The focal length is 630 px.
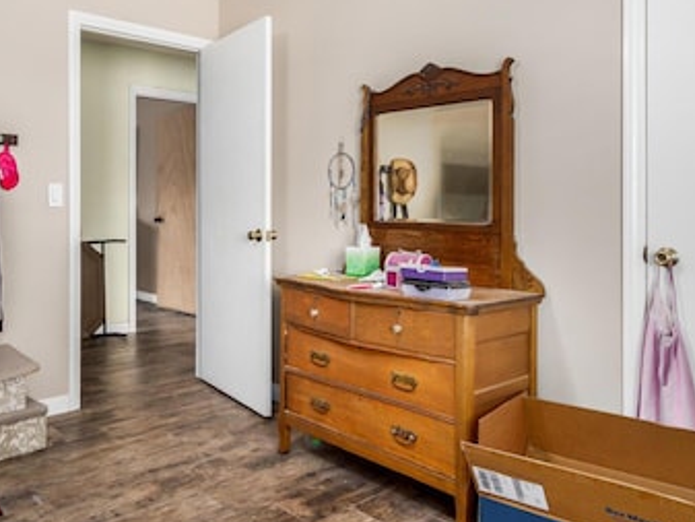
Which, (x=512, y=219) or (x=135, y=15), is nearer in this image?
(x=512, y=219)

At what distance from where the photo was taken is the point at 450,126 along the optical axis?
272cm

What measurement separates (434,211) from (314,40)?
1221 millimetres

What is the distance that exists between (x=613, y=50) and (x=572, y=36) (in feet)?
0.55

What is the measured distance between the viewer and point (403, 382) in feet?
7.88

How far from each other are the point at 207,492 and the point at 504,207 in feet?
5.26

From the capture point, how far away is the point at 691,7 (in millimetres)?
2102

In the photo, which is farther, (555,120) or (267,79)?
(267,79)

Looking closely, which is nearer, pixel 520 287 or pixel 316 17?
pixel 520 287

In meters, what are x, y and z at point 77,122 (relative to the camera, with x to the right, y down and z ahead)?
(-1.47, -0.75, 3.21)

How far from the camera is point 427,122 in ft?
9.20

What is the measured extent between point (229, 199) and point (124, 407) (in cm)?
126

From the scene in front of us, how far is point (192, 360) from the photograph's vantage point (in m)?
4.42

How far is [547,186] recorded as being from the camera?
8.12ft

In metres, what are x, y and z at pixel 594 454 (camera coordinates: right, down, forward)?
(0.83, 0.65, 2.34)

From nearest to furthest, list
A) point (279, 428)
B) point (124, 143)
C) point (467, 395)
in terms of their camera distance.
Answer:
point (467, 395), point (279, 428), point (124, 143)

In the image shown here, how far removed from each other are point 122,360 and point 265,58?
2.44m

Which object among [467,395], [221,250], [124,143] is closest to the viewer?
[467,395]

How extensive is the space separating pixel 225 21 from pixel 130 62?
56.9 inches

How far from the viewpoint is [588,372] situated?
2.45 metres

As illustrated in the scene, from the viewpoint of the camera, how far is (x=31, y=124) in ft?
9.97

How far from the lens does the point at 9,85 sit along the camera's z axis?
2.94 metres

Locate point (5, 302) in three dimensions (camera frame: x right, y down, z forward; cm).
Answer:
(-173, 21, 304)
